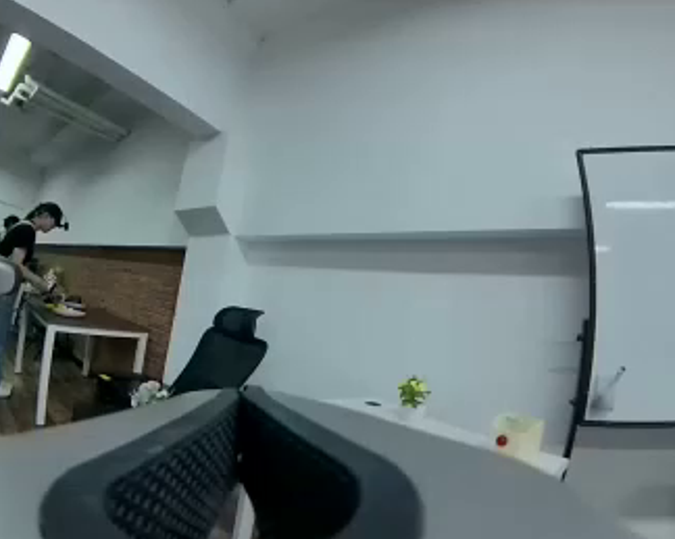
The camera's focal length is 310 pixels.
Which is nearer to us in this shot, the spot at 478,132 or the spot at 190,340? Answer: spot at 478,132
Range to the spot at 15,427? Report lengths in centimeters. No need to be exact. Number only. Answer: 117
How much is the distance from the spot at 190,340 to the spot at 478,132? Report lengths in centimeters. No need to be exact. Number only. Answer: 186
